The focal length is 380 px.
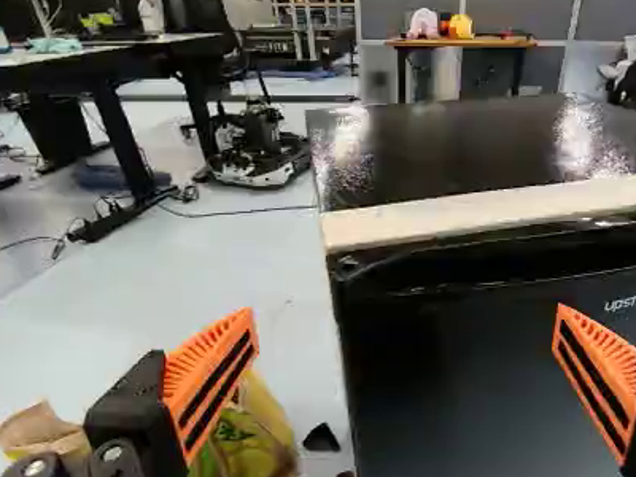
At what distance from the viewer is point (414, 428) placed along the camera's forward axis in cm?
29.0

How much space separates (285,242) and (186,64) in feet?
3.38

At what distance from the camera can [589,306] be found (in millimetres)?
236

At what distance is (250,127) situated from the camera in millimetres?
2286

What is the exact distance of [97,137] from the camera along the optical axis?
339.6 cm

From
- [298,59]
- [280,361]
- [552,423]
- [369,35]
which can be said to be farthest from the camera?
[298,59]

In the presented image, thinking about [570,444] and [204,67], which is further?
[204,67]

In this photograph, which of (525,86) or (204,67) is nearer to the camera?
(204,67)

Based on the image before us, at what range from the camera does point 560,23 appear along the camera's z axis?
2465 millimetres

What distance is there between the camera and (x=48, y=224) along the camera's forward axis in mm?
2143

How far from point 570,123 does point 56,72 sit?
5.181ft

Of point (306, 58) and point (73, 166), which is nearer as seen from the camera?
point (73, 166)

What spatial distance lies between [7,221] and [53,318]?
1037mm

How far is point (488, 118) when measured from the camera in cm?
44.0

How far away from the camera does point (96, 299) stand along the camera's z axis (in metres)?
1.55

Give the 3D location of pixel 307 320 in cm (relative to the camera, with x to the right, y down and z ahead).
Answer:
(-2.6, 27.1, 129.9)

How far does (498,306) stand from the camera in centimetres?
22.9

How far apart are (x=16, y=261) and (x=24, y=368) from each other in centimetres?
73.9

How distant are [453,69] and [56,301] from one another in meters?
2.92

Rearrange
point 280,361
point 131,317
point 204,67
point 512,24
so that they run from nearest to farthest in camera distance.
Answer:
point 280,361, point 131,317, point 204,67, point 512,24

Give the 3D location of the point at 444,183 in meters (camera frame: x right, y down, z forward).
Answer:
(0.103, -0.045, 0.297)

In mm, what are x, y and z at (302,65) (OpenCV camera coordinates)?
(-180, -2368, 5340)

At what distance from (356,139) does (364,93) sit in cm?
321.7
